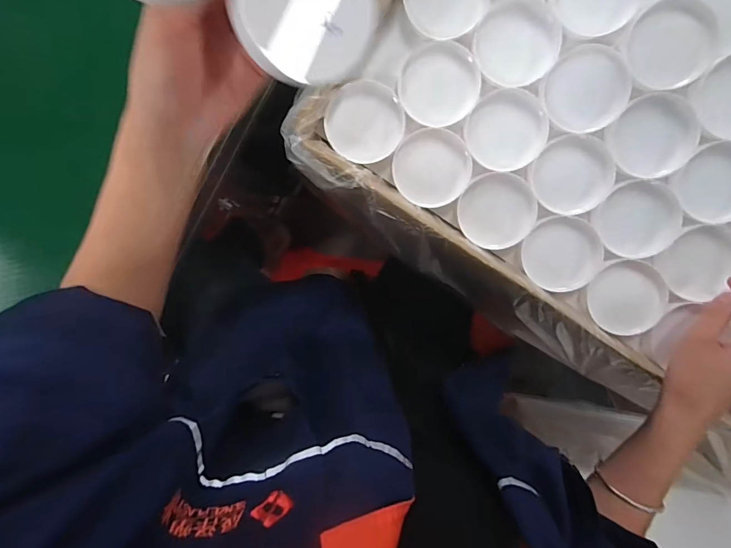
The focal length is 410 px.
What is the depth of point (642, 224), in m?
0.39
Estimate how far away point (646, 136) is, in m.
0.38
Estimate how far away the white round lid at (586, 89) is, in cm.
38.4
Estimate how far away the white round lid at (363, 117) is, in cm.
40.2
